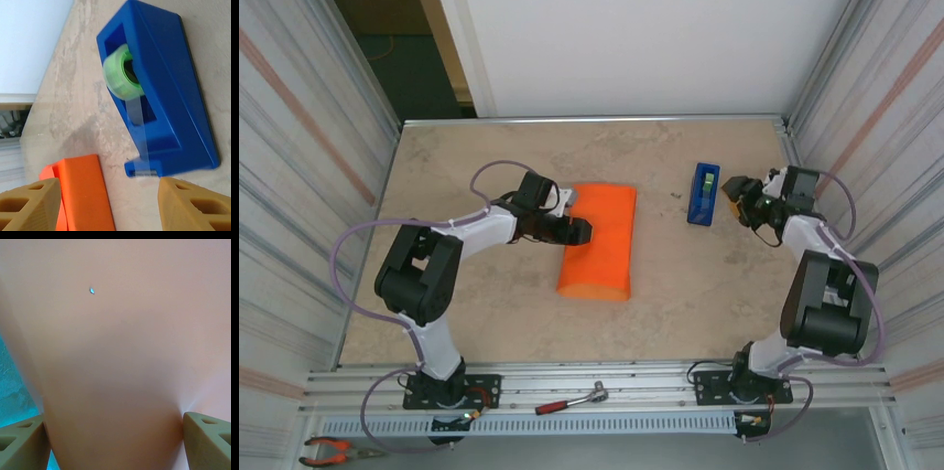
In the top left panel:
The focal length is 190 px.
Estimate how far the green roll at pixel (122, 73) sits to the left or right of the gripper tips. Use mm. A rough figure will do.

right: 9mm

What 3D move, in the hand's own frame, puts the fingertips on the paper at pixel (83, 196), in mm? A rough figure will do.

left: 41mm / down: 166mm / forward: 136mm

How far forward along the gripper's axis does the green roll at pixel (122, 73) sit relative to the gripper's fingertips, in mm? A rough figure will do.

roughly 83mm

